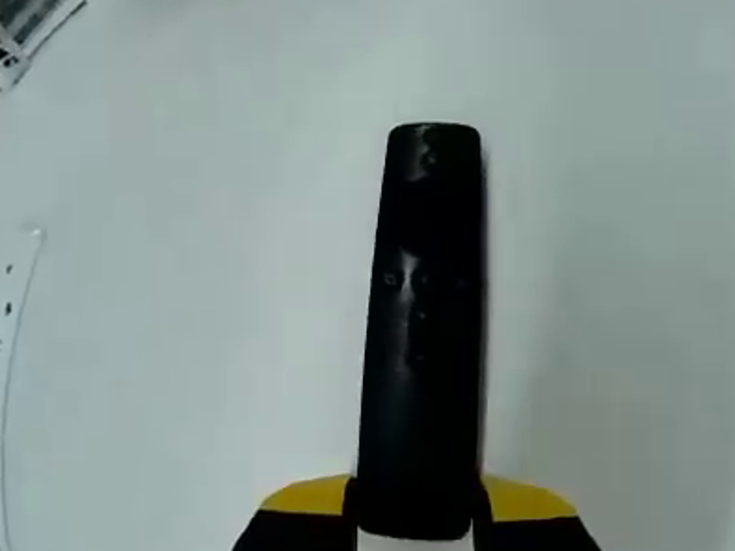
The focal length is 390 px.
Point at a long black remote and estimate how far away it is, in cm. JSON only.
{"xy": [415, 490], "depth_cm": 10.6}
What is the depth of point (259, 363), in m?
0.141
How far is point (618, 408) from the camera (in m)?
0.127
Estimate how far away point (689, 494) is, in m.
0.113
